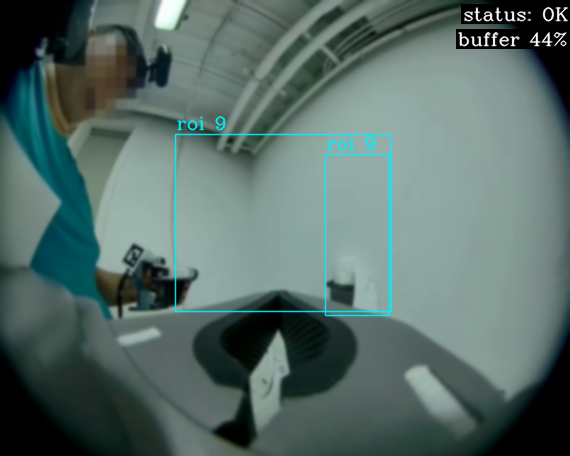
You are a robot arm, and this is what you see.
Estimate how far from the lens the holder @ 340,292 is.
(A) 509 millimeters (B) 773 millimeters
A
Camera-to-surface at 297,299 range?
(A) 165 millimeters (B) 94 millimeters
B
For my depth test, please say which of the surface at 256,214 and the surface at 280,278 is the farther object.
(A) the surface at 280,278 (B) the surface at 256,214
B
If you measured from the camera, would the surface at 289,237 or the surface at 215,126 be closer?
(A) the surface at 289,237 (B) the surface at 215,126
A
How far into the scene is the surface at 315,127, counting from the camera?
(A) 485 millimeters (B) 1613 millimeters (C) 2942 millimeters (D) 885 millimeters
D
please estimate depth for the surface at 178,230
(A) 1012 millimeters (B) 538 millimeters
A
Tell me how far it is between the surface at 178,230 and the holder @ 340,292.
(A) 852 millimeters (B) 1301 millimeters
B
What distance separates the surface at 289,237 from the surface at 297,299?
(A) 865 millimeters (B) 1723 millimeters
A
